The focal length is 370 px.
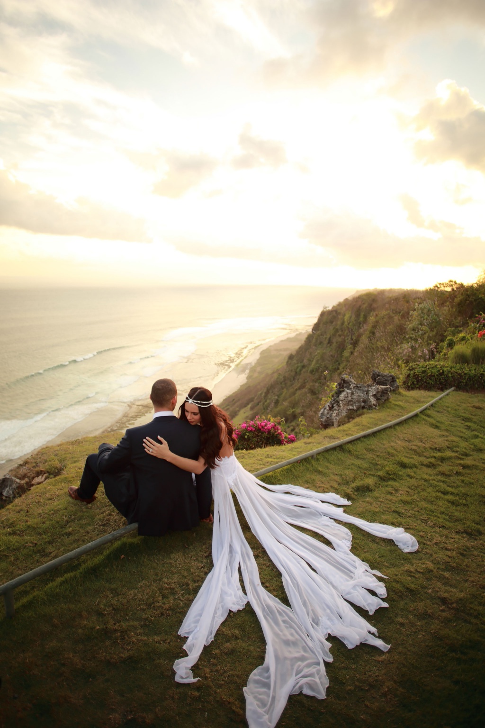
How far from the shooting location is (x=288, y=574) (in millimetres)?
4199

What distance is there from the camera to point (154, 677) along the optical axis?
3.11m

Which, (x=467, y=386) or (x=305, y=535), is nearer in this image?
(x=305, y=535)

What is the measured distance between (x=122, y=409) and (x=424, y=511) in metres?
25.5

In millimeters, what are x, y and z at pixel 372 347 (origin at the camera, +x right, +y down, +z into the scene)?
(7482, -937, 21469)

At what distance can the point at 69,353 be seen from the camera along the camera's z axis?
49875mm

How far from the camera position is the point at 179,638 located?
11.5 ft

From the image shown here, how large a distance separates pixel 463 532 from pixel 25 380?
40.0 meters

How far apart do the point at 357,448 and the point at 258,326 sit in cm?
7074

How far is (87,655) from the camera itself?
3285mm

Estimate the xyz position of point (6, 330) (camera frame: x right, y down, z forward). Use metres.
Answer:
(-43.00, -6.08, 68.19)

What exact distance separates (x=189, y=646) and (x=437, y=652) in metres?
2.25

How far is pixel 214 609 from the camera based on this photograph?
3.75m

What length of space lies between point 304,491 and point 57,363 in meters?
44.8

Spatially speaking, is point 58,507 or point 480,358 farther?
point 480,358

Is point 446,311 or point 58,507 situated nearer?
point 58,507

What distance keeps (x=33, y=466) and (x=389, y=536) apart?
1030cm

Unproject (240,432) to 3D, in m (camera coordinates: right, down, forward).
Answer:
(-0.05, 1.94, 10.52)

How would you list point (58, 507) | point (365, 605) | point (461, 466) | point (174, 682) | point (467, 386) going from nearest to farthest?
1. point (174, 682)
2. point (365, 605)
3. point (58, 507)
4. point (461, 466)
5. point (467, 386)

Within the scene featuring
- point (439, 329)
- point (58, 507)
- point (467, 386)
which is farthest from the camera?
point (439, 329)

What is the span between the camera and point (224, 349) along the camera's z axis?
172ft

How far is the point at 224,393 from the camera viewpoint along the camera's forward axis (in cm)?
3353

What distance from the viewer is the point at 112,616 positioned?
3705 millimetres
